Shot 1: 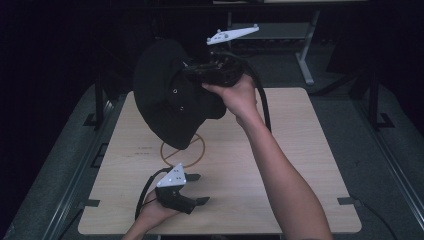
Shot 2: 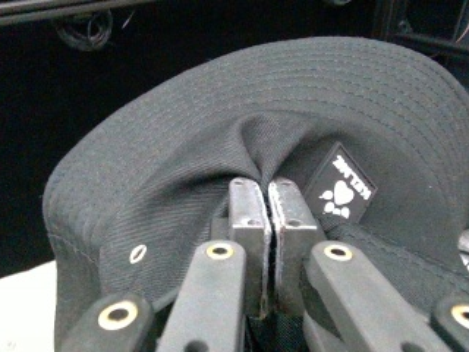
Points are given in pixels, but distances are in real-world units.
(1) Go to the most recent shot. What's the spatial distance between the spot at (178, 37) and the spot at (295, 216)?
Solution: That's roughly 39.6in.
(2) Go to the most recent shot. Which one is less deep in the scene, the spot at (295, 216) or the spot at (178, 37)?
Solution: That would be the spot at (295, 216).
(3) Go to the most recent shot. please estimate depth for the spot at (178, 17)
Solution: About 36.8in.
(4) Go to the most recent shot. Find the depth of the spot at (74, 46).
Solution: The spot at (74, 46) sits about 33.4in away.
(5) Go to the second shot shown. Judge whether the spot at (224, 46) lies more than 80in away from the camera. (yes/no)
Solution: No.
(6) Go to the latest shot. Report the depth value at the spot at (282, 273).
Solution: Roughly 3.1in.
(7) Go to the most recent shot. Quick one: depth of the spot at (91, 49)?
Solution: Estimated at 34.2in.
